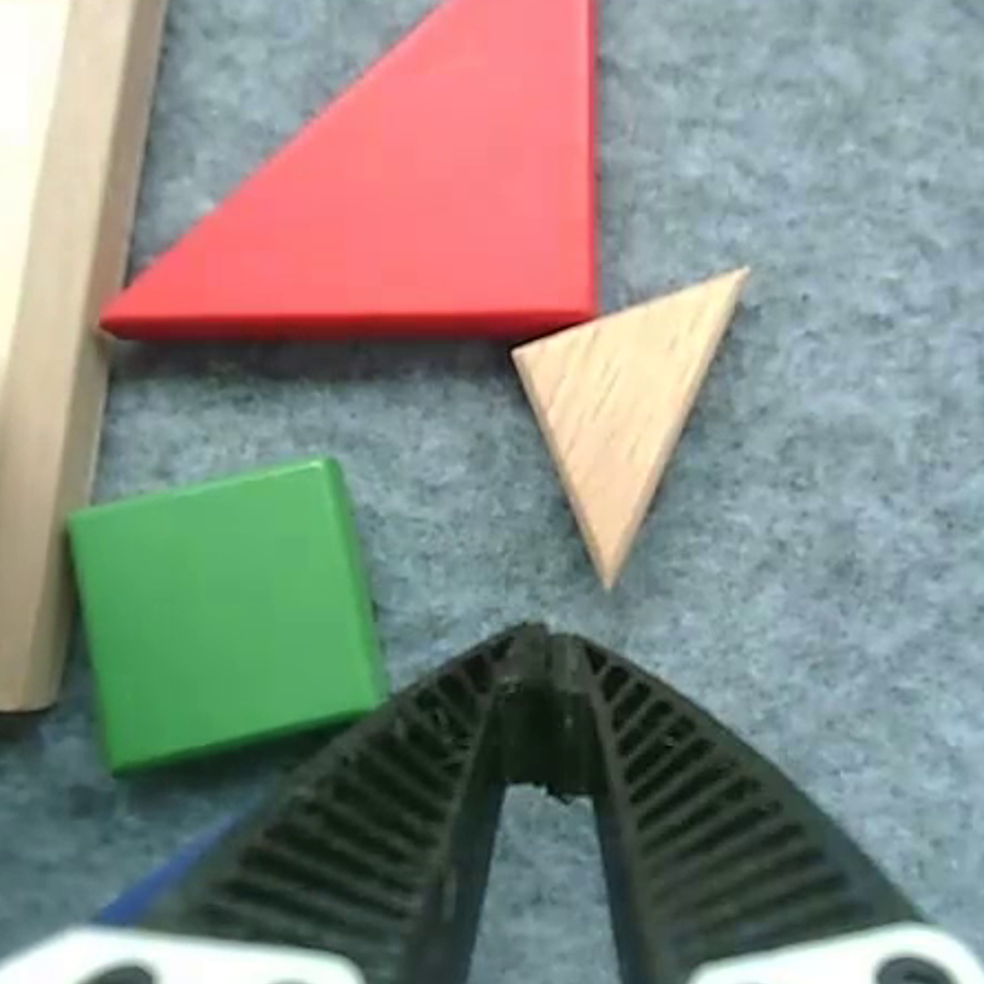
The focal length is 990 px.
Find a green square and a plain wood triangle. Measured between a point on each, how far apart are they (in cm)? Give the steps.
Green square: at (226, 607), depth ≈ 12.8 cm
Plain wood triangle: at (627, 387), depth ≈ 13.1 cm
Difference in the image plane ≈ 5.9 cm
Depth difference = 13.1 - 12.8 = 0.3 cm
Distance = √(difference in the image plane² + depth difference²) = √(5.9² + 0.3²) = 5.9 cm
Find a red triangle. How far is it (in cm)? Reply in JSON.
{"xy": [420, 186], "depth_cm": 13.7}
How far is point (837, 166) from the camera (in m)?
0.15
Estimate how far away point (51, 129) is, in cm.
13.9
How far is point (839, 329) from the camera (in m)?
0.14
